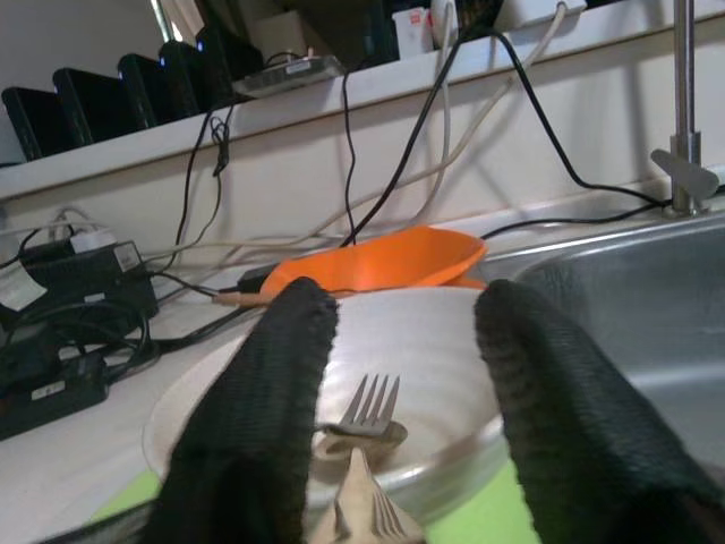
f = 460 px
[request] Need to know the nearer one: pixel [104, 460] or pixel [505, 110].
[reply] Pixel [104, 460].
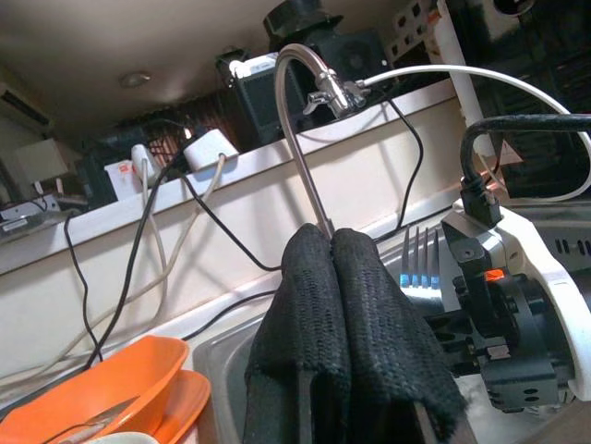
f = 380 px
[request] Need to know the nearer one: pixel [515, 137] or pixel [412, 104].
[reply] Pixel [515, 137].
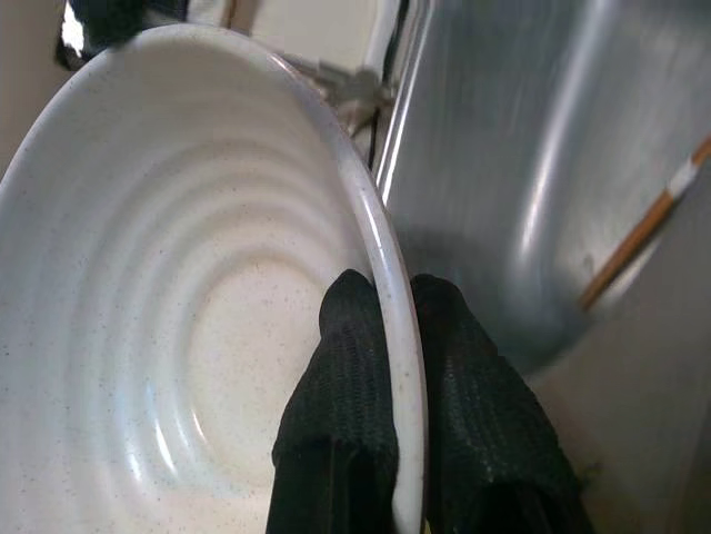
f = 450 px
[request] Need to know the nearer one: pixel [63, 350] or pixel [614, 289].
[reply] Pixel [63, 350].
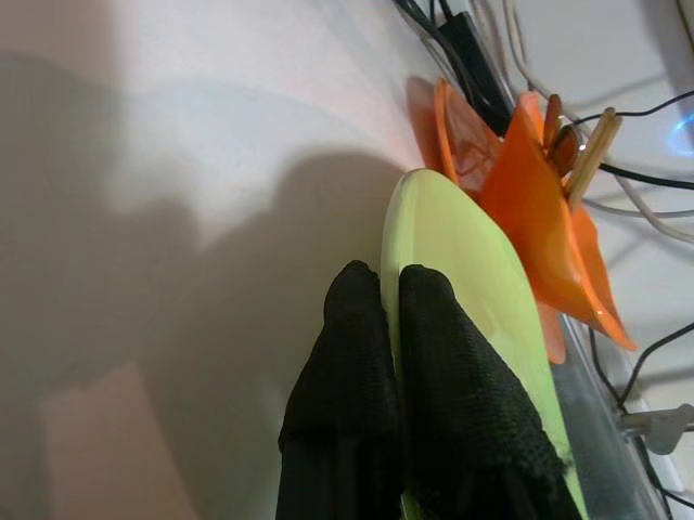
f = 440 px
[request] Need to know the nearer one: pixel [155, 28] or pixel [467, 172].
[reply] Pixel [155, 28].
